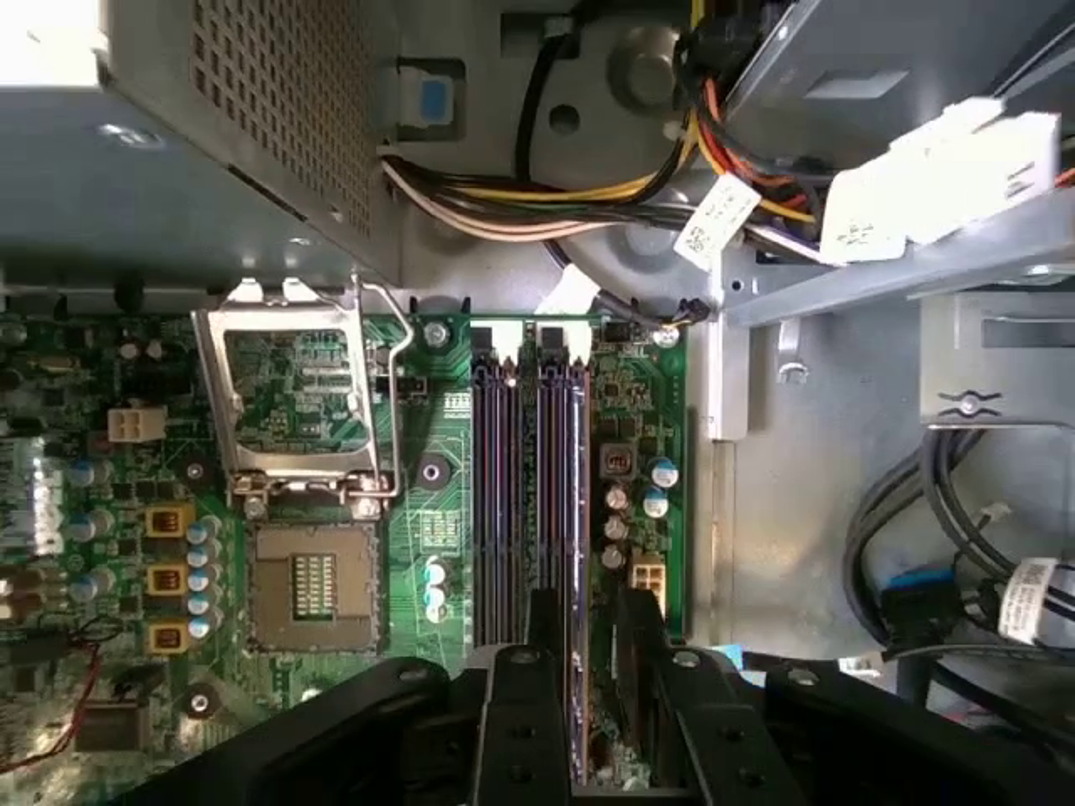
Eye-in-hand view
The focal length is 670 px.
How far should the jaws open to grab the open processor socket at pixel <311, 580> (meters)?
0.039
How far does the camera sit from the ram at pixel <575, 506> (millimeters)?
198
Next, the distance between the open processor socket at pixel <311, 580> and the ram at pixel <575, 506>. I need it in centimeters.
8.7
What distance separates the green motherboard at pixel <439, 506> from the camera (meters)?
0.210
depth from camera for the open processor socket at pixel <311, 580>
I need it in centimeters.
21.0
